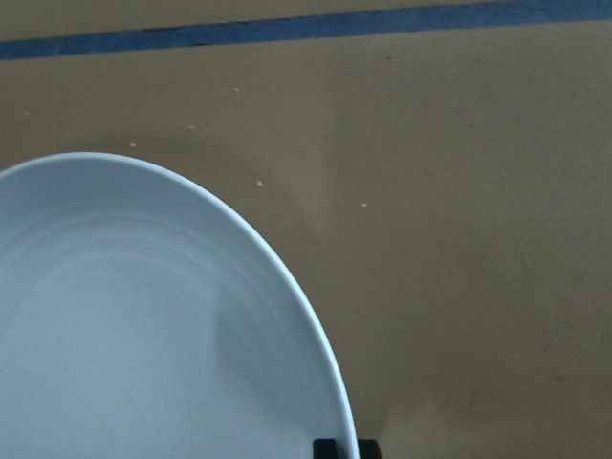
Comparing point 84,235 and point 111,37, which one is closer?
point 84,235

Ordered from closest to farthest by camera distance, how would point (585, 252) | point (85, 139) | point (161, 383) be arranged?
point (585, 252), point (161, 383), point (85, 139)

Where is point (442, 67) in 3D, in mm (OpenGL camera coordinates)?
(53, 64, -175)

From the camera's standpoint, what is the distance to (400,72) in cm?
17.9

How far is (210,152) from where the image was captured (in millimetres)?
193

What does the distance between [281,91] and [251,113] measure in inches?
0.62

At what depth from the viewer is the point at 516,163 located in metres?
0.167

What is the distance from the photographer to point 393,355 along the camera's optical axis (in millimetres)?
171

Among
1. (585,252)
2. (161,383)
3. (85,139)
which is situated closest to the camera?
(585,252)

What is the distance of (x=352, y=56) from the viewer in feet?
0.600

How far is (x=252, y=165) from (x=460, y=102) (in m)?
0.087

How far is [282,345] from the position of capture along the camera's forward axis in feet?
0.551

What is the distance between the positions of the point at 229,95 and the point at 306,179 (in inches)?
2.03

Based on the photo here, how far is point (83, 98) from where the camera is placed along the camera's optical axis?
210mm

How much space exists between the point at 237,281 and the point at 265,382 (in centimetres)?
4.0

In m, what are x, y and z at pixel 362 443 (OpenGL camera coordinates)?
(0.019, -0.075, -0.153)

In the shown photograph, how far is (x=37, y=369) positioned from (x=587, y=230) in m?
0.233

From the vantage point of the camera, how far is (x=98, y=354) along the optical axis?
0.626ft

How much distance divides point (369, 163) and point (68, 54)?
0.157 meters

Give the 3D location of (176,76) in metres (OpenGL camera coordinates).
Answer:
(-0.059, 0.069, -0.200)

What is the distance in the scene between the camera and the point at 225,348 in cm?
17.8

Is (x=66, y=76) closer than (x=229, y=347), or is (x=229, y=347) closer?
(x=229, y=347)

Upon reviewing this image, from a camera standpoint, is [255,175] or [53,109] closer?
[255,175]
